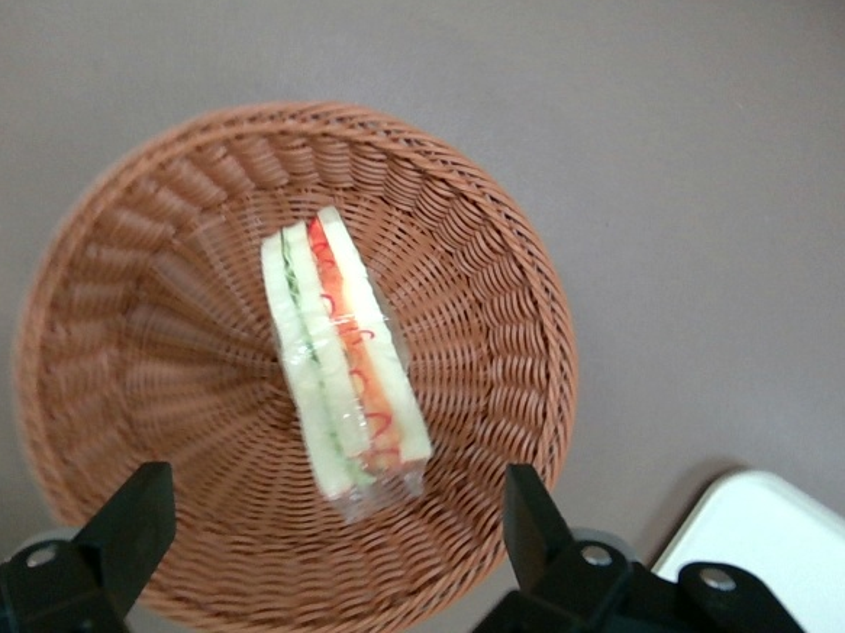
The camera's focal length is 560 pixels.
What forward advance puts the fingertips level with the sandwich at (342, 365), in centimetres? That'd be 7.9 centimetres.
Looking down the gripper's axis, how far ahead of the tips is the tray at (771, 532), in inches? Approx. 7.3 inches.
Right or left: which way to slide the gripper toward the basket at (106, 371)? left
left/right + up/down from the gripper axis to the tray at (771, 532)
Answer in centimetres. It's 26.9 centimetres right and 13.9 centimetres down.
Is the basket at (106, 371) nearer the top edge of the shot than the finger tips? Yes.
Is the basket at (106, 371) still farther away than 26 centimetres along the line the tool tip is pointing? no
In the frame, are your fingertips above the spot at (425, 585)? Yes.
